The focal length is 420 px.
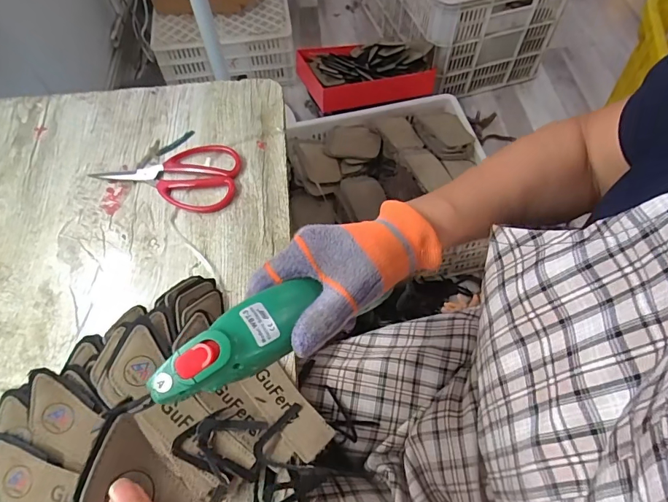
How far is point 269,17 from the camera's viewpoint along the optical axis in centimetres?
131.2

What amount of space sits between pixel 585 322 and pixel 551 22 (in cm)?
133.7

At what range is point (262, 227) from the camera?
1.626ft

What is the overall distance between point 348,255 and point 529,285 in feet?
0.374

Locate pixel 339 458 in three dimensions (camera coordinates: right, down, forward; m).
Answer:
(0.006, 0.211, 0.426)

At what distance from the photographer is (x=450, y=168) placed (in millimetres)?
981

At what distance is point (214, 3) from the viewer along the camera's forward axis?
1282 mm

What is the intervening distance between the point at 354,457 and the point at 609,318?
0.300m

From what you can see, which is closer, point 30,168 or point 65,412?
point 65,412

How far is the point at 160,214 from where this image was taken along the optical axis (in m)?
0.510

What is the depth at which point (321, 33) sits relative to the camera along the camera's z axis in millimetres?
1637

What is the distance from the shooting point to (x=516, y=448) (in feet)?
0.816

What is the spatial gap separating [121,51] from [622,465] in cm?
177.7

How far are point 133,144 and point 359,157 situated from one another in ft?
1.855

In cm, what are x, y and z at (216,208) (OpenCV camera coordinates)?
(-14.2, -5.2, 51.0)

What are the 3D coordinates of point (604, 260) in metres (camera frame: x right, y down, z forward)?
(0.144, 0.005, 0.223)

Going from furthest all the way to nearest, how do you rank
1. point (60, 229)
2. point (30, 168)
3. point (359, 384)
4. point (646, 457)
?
point (30, 168) > point (60, 229) > point (359, 384) > point (646, 457)

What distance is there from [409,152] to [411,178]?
0.067 metres

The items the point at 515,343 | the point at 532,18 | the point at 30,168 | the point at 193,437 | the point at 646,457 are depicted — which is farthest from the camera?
the point at 532,18

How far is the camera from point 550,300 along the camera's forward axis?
0.246m

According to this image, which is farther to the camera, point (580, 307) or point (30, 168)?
point (30, 168)

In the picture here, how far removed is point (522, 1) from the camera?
1.126 meters

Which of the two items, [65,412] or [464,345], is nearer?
[65,412]
